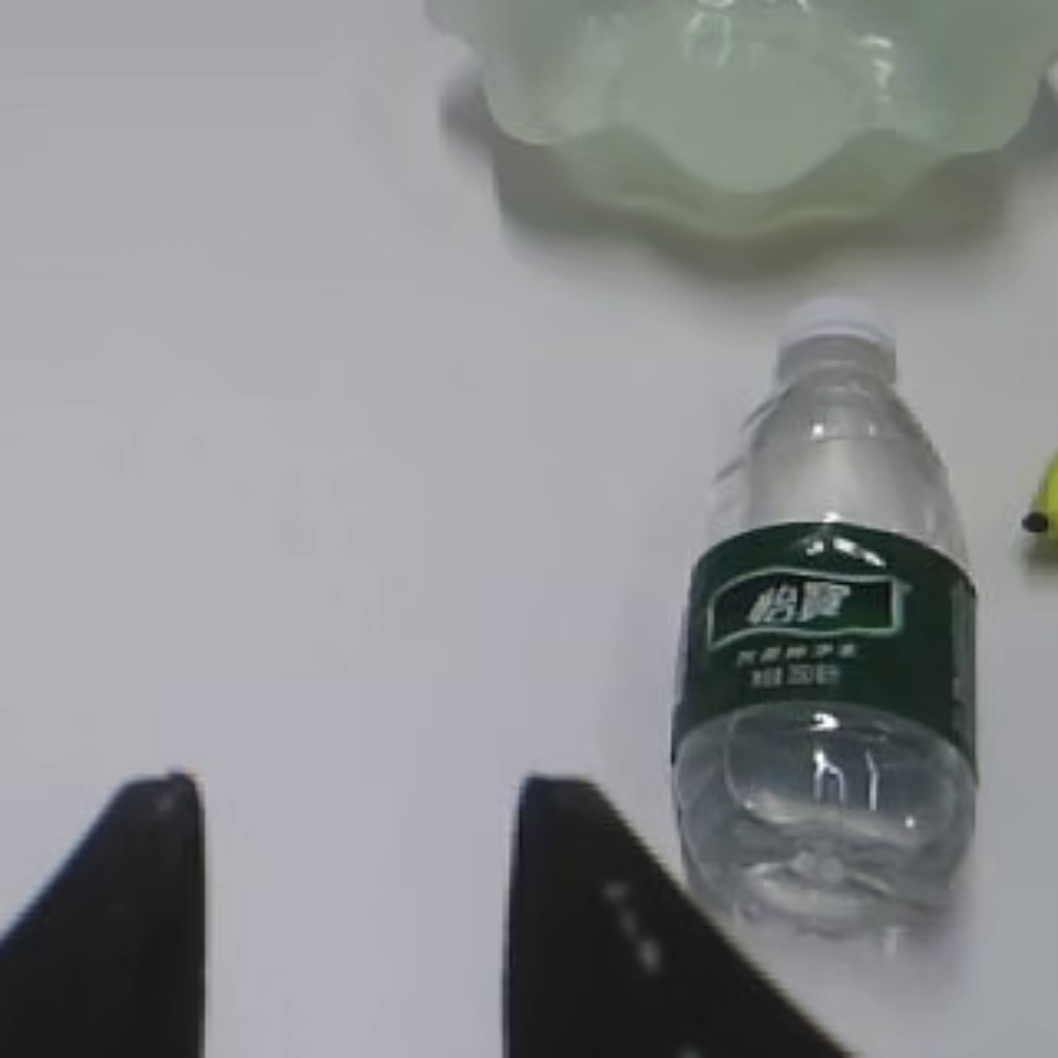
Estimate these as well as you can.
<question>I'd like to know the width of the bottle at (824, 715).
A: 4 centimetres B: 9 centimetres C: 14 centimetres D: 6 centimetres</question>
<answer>D</answer>
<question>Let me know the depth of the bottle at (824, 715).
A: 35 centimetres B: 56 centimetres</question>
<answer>A</answer>
